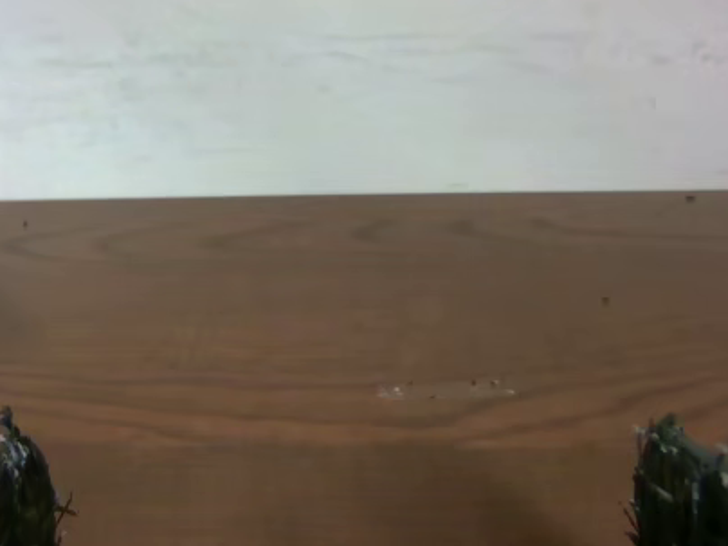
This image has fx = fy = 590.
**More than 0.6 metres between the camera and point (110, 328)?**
nope

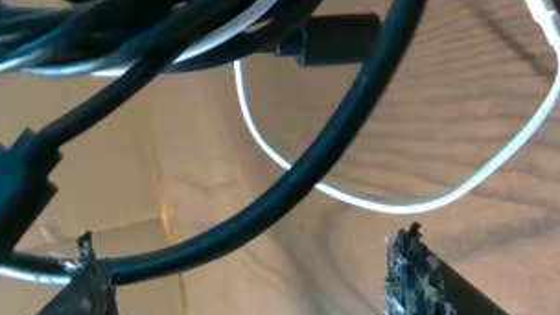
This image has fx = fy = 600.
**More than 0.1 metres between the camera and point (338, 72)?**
yep

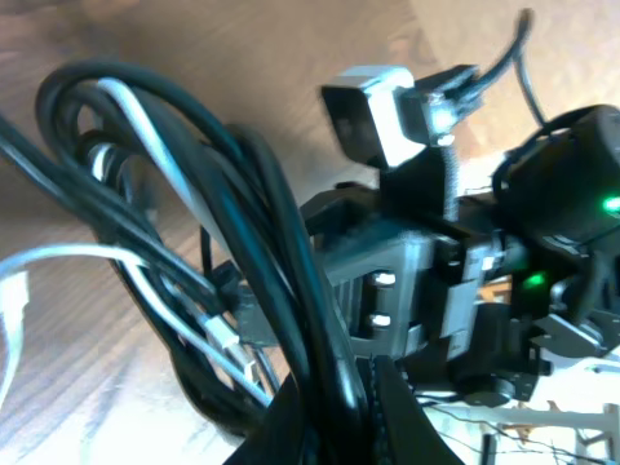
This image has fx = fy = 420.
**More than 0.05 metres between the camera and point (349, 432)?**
yep

